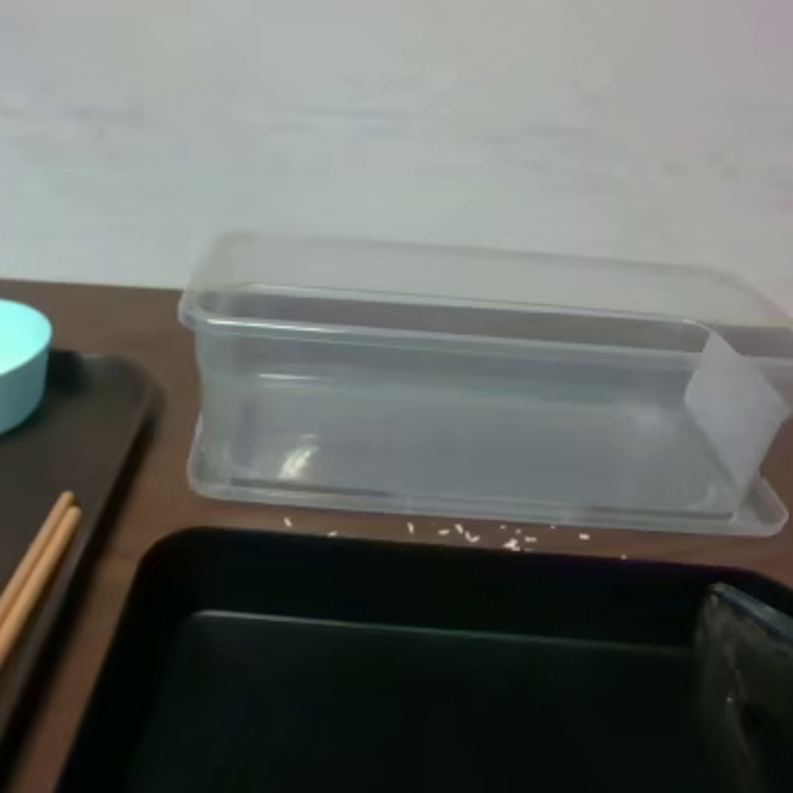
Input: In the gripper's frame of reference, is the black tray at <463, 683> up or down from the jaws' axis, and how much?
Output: 0.155 m down
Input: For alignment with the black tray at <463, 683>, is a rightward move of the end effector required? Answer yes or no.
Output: yes
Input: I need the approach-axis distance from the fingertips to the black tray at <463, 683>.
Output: 0.142 m
